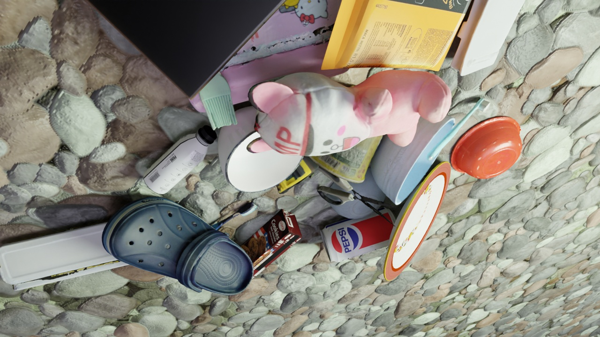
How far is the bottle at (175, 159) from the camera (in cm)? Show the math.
Edge pixels: (149, 188), (213, 129)
Actual span ≈ 11.6 cm
Span in pixels = √((213 - 149)² + (188 - 129)²) = 87 px
Focal length ≈ 430 px
Distance = focal length · actual span / span in pixels = 430 · 11.6 / 87 = 57.3 cm
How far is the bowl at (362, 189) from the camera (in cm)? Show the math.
Edge pixels: (331, 207), (379, 187)
Actual span ≈ 8.8 cm
Span in pixels = √((379 - 331)² + (207 - 187)²) = 52 px
Distance = focal length · actual span / span in pixels = 430 · 8.8 / 52 = 72.8 cm
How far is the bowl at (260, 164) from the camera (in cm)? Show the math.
Edge pixels: (223, 126), (278, 183)
Actual span ≈ 10.5 cm
Span in pixels = √((278 - 223)² + (183 - 126)²) = 79 px
Distance = focal length · actual span / span in pixels = 430 · 10.5 / 79 = 57.2 cm
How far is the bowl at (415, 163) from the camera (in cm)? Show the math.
Edge pixels: (447, 116), (392, 202)
Actual span ≈ 15.2 cm
Span in pixels = √((447 - 392)² + (202 - 116)²) = 102 px
Distance = focal length · actual span / span in pixels = 430 · 15.2 / 102 = 64.1 cm
